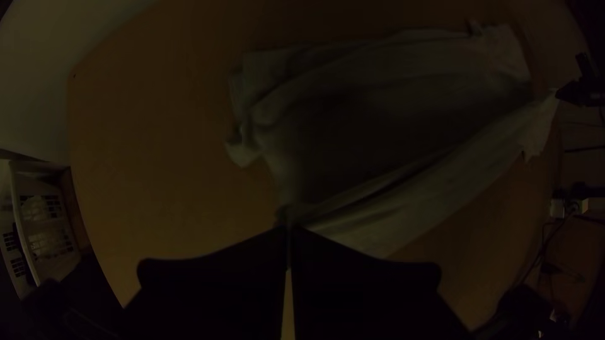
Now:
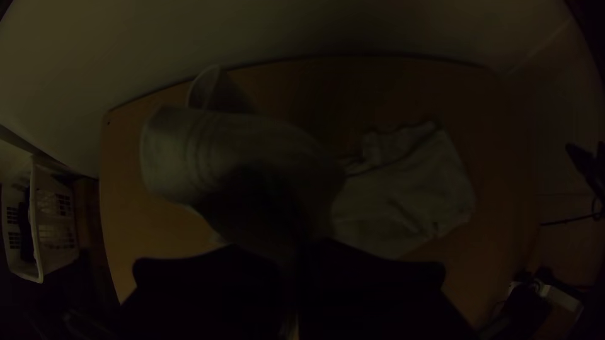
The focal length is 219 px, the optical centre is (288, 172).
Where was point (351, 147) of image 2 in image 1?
[388, 28]
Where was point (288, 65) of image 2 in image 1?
out of view
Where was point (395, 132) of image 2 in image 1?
[427, 20]
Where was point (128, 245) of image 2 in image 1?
[111, 216]
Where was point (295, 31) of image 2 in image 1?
out of view
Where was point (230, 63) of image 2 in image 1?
out of view
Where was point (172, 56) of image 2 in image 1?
out of view
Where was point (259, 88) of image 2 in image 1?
out of view
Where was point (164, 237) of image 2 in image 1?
[156, 185]
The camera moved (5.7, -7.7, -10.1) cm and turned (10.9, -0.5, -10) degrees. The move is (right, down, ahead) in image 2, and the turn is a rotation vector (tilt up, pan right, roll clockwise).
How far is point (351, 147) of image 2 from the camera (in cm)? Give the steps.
Match in image 1: (388, 28)
Lens distortion: too large to triangulate
Depth ≈ 34.6 cm
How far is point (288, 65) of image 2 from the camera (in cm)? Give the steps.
Match in image 1: out of view, so can't triangulate
Depth ≈ 37.7 cm
